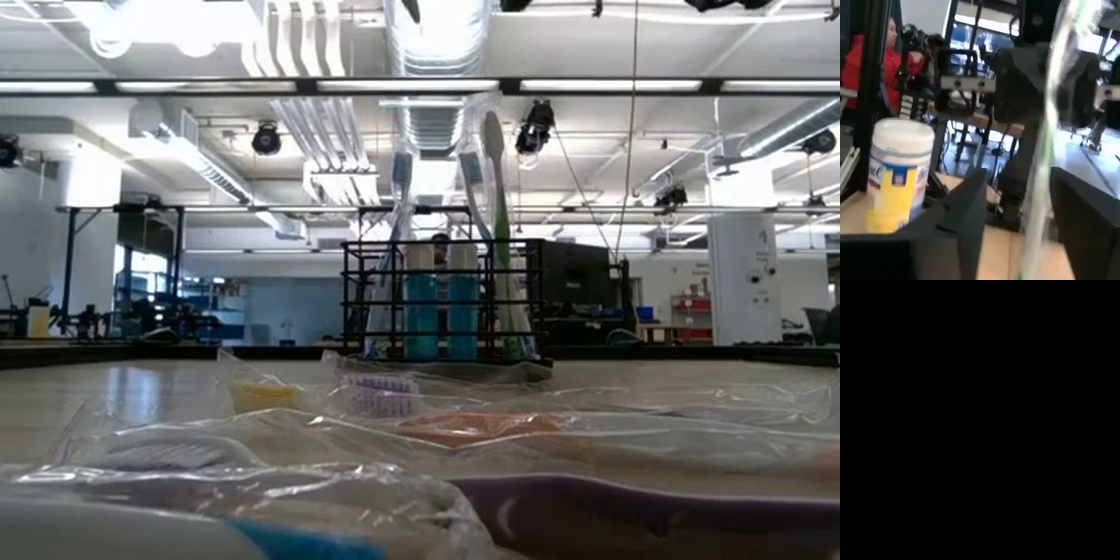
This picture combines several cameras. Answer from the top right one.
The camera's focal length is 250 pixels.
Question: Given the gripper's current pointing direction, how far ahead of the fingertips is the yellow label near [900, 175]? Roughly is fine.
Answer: Roughly 28cm.

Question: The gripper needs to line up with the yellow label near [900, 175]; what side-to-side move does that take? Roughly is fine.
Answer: Left by 18cm.

